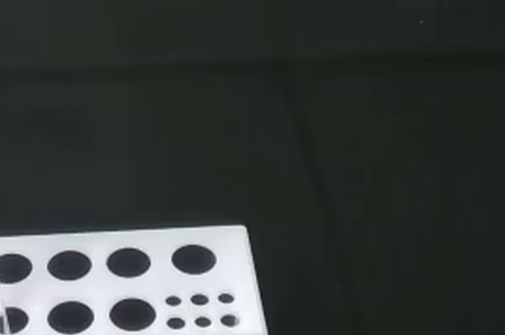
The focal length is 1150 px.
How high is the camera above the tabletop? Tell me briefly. It's 49.7 cm up.
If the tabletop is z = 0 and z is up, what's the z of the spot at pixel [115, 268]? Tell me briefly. It's 7.6 cm up.
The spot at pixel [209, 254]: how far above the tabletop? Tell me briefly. It's 8.0 cm up.
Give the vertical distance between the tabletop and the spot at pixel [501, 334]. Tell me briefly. It's 0.0 cm up.
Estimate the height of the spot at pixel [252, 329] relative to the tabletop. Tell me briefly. Its height is 8.8 cm.
